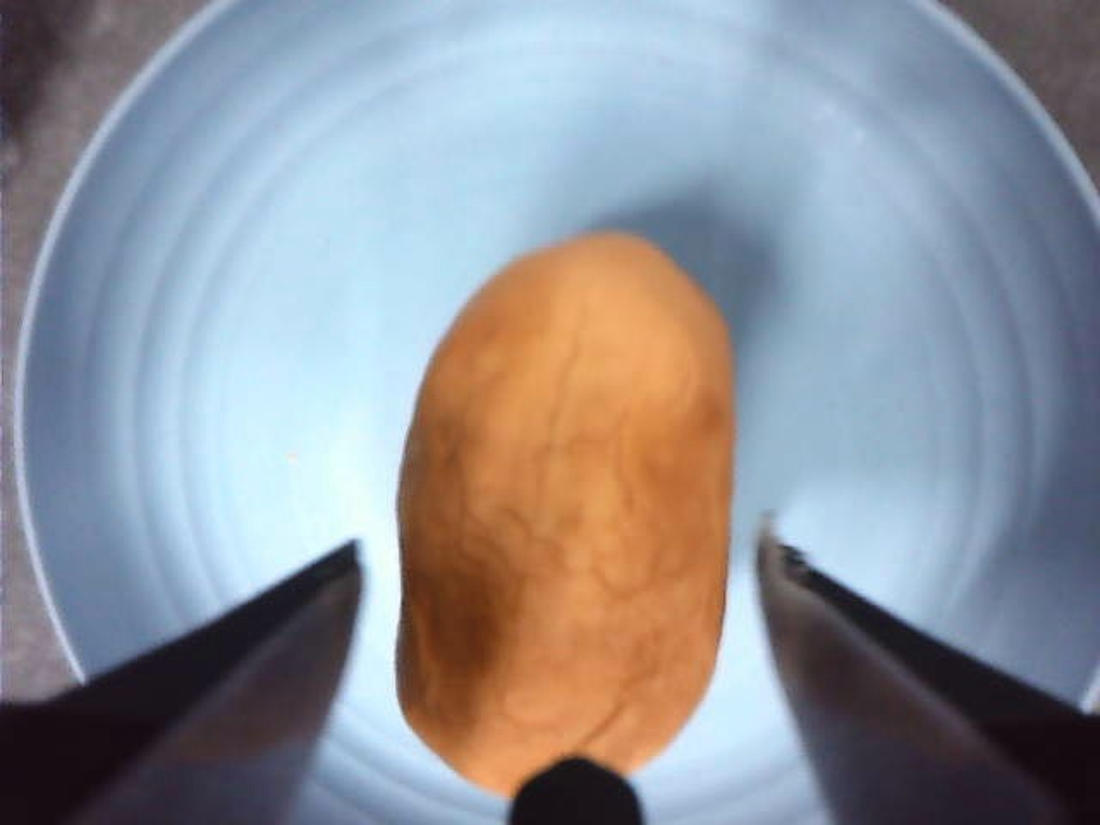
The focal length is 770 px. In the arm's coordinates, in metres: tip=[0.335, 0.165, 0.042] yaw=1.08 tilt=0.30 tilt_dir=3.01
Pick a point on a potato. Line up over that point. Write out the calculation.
Potato: at (568, 586)
Spot straight below the gripper: (562, 559)
Offset right in the picture ≈ 0.003 m
Offset up in the picture ≈ 0.005 m, ignoring height (the point only appears below the landing spot because of the viewpoint)
Picture right, in the arm's axes = (cos(yaw), sin(yaw)) = (cos(1.08), sin(1.08)) = (0.471, 0.882)
Picture up, in the arm's axes = (-sin(yaw), cos(yaw)) = (-0.882, 0.471)
Move = offset right × picture right + offset up × picture up = 0.003 × (0.471, 0.882) + 0.005 × (-0.882, 0.471) = (-0.003, 0.005) m
Goal = tip + move = (0.335, 0.165) + (-0.003, 0.005) = (0.332, 0.170) m
Length of the move = √((-0.003)² + 0.005²) = 0.006 m
Lined up before the move (within 0.02 m)? 0.006 < 0.02, so yes
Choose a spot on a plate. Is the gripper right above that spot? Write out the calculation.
Plate: at (208, 344)
Spot straight below the gripper: (562, 559)
Offset right in the picture ≈ -0.075 m
Offset up in the picture ≈ 0.036 m
Picture right, in the arm's axes = (cos(yaw), sin(yaw)) = (cos(1.08), sin(1.08)) = (0.471, 0.882)
Picture up, in the arm's axes = (-sin(yaw), cos(yaw)) = (-0.882, 0.471)
Move = offset right × picture right + offset up × picture up = -0.075 × (0.471, 0.882) + 0.036 × (-0.882, 0.471) = (-0.067, -0.049) m
Goal = tip + move = (0.335, 0.165) + (-0.067, -0.049) = (0.268, 0.116) m
Length of the move = √((-0.067)² + (-0.049)²) = 0.083 m
Lined up (within 0.02 m)? 0.083 ≥ 0.02, so no
